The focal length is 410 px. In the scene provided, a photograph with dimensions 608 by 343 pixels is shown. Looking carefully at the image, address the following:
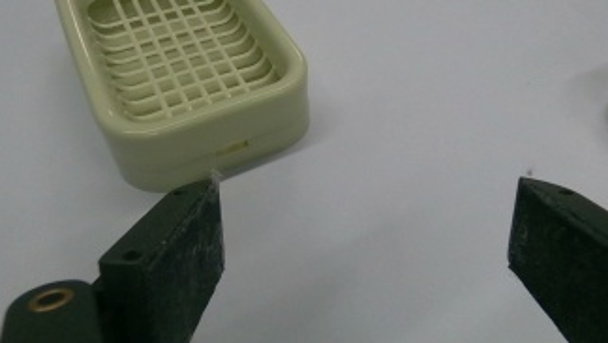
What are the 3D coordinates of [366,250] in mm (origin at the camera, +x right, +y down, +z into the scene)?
(24, 30, 156)

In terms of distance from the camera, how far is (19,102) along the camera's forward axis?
0.645ft

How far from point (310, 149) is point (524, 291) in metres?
0.104

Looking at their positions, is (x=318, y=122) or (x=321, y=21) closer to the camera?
(x=318, y=122)

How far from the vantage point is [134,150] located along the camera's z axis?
0.152 metres

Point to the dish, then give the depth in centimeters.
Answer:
(181, 62), 19.2 centimeters

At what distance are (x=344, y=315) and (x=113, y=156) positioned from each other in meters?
0.107

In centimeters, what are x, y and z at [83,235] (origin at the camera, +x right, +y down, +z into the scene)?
(-8.3, 2.4, 15.7)

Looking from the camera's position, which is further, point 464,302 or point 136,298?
point 464,302

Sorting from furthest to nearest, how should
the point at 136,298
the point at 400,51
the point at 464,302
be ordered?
the point at 400,51
the point at 464,302
the point at 136,298

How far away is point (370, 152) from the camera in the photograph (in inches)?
7.25

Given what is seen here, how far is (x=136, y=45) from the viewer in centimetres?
19.6

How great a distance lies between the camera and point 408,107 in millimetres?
201

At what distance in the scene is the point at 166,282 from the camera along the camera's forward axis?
0.072 metres

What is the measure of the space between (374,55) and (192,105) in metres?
0.106

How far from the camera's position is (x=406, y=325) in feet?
0.457

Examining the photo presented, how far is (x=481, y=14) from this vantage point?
25.3 cm

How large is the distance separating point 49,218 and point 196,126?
2.71 inches
